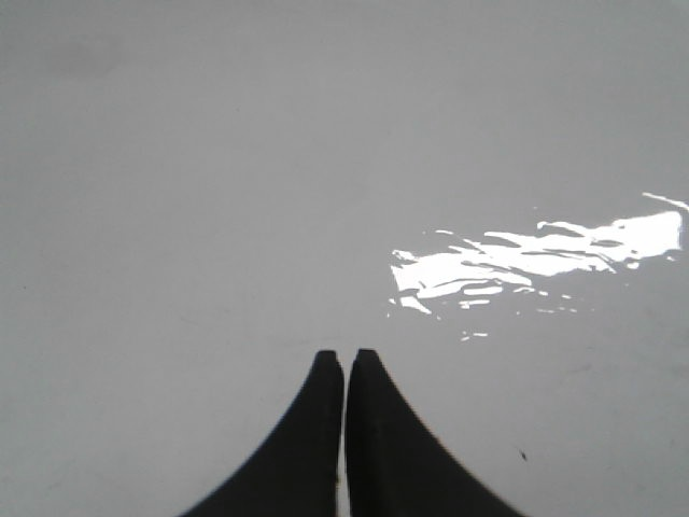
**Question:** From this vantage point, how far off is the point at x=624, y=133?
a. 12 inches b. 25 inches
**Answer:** a

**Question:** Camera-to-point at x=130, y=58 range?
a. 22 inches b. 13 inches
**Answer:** b

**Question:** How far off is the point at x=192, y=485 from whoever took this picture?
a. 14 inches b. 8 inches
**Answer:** b

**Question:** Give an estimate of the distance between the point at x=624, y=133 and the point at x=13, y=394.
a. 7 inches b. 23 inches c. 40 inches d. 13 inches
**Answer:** d

